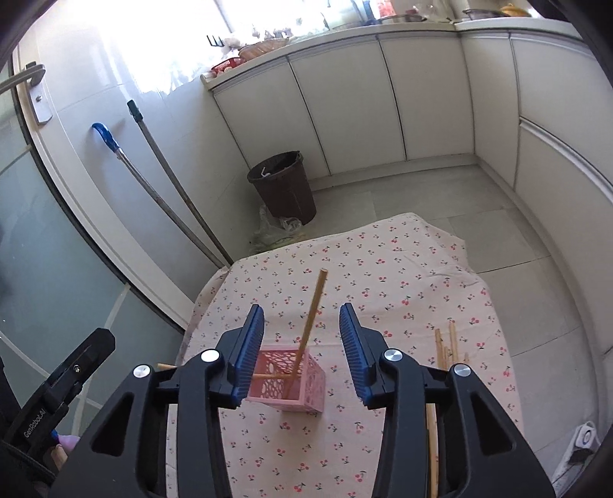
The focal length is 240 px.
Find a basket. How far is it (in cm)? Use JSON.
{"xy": [235, 61], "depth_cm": 84.3}
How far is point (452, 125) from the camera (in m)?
0.848
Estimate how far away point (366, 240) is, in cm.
50.1
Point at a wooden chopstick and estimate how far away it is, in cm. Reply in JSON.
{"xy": [294, 369], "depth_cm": 27.2}
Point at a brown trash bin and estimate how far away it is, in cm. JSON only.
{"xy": [279, 180], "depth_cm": 90.8}
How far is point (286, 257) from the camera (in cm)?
55.4
